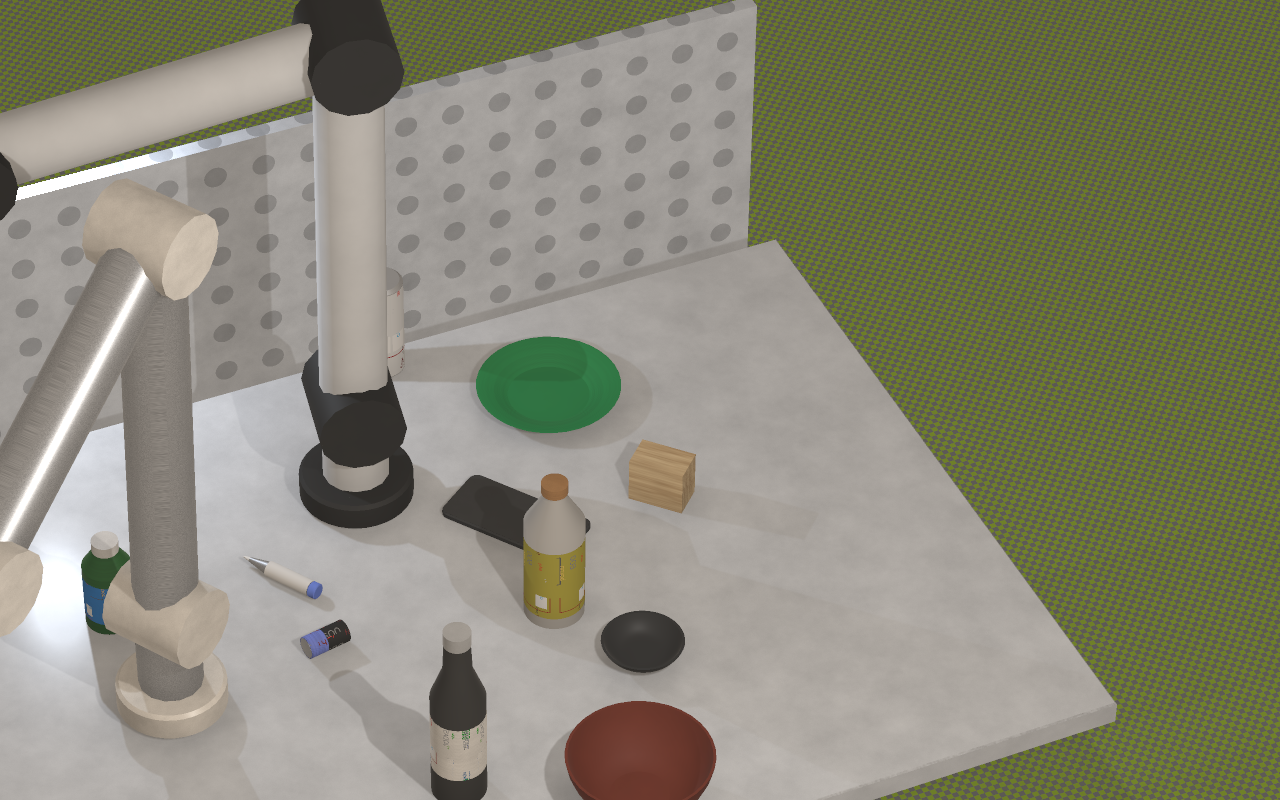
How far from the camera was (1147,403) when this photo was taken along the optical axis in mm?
6839

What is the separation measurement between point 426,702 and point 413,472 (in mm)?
339

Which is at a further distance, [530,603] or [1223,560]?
[1223,560]

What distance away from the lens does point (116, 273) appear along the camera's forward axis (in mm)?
4625

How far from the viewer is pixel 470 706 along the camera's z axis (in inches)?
192.25

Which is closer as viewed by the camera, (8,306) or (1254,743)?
(8,306)

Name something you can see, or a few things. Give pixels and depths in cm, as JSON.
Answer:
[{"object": "bowl", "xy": [642, 641], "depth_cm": 516.0}, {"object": "marker", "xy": [288, 577], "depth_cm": 520.9}]

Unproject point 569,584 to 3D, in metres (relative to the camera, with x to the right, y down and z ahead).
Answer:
(-0.077, 0.202, 5.138)

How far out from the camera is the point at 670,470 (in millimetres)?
5289

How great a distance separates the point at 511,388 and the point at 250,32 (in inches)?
83.95

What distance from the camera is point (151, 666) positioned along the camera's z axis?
500.7 centimetres

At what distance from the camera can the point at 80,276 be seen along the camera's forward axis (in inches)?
212.05

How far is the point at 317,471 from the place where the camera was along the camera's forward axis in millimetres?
5311

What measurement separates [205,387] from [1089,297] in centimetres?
187.0

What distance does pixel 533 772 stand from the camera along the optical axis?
5.014 m

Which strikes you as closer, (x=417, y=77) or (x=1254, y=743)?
(x=1254, y=743)

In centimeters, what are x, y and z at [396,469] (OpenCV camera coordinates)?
(-27.6, 7.9, 531.6)

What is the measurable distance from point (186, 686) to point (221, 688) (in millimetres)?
42
